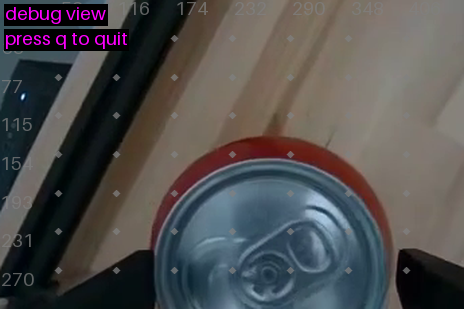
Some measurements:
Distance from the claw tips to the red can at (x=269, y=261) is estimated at 0.9 centimeters.
